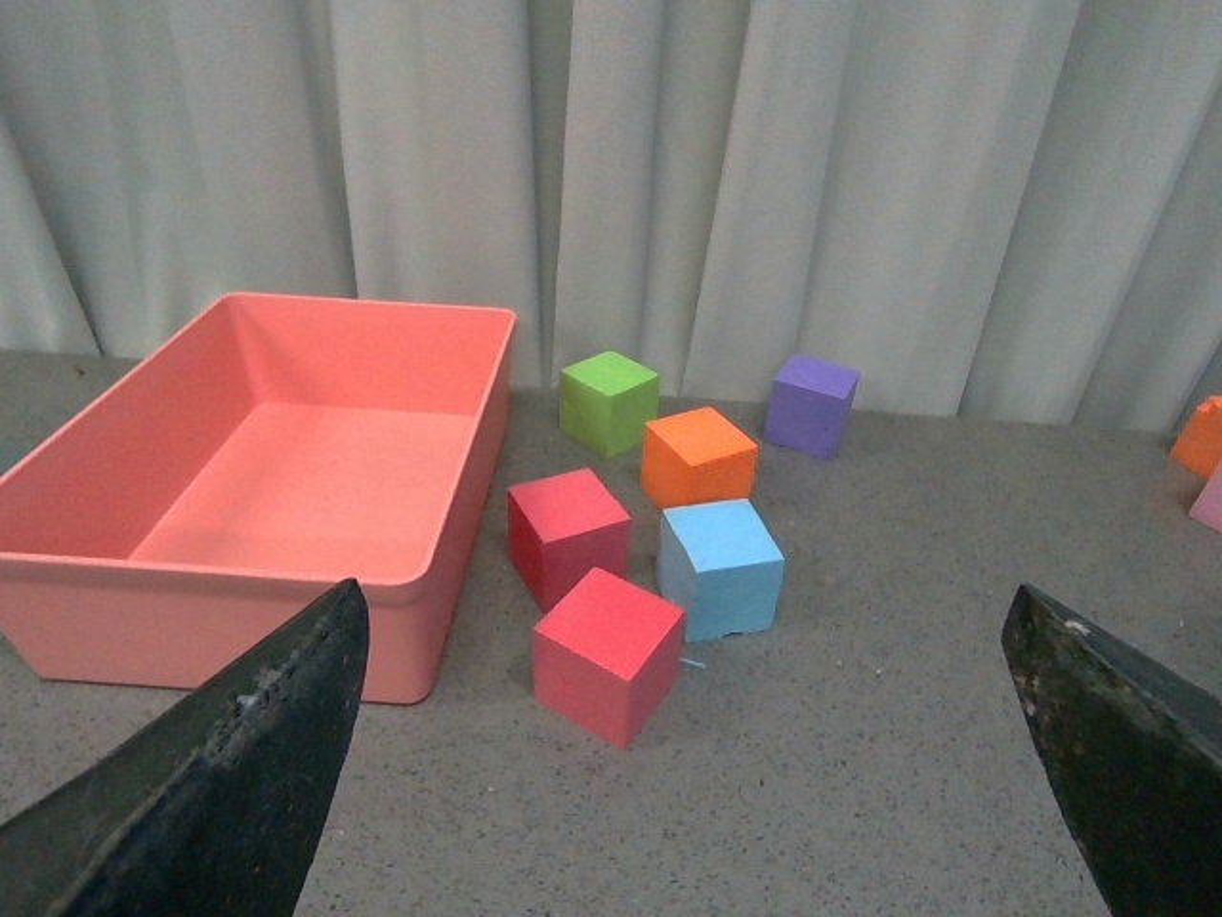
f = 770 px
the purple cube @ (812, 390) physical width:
6.6 centimetres
